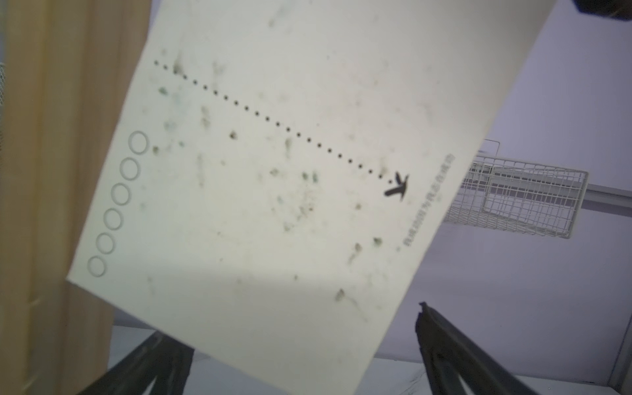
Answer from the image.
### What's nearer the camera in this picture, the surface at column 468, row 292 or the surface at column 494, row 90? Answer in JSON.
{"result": "surface at column 494, row 90"}

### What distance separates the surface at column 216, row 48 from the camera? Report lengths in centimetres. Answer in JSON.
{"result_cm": 6.1}

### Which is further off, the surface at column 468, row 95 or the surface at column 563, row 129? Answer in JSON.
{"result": "surface at column 563, row 129"}

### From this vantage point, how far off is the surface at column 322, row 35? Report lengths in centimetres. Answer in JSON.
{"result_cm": 6.2}

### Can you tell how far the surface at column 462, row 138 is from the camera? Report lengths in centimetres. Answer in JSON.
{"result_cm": 6.2}

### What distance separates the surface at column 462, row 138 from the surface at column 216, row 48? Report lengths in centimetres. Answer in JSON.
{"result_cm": 7.2}

